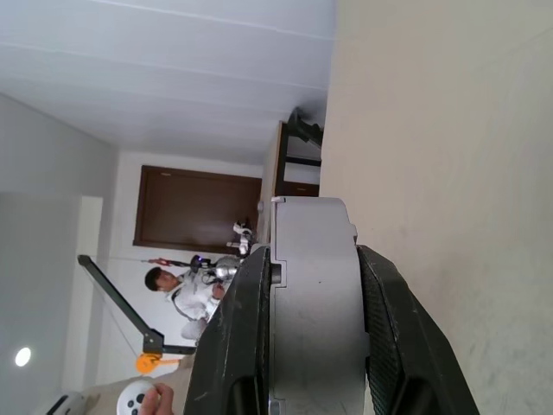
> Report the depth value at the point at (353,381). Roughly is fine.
8 centimeters.
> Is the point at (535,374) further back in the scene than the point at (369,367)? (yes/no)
Yes.
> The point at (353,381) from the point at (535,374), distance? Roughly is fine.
15 centimeters.
